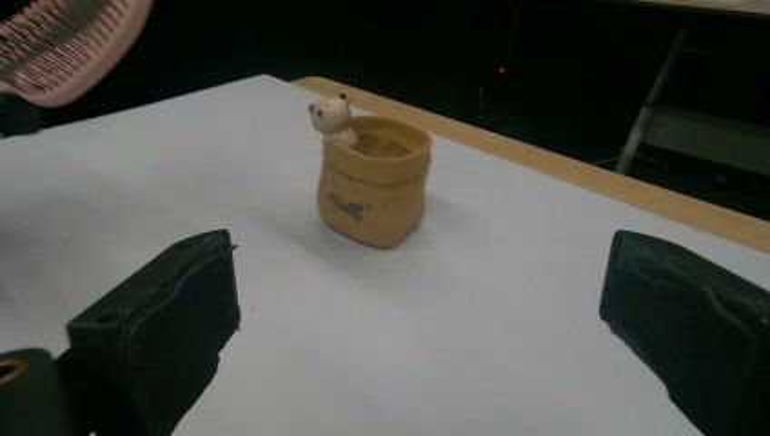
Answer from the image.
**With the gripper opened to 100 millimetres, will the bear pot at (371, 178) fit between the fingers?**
Yes

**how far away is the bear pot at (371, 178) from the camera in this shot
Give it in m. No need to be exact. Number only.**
0.26

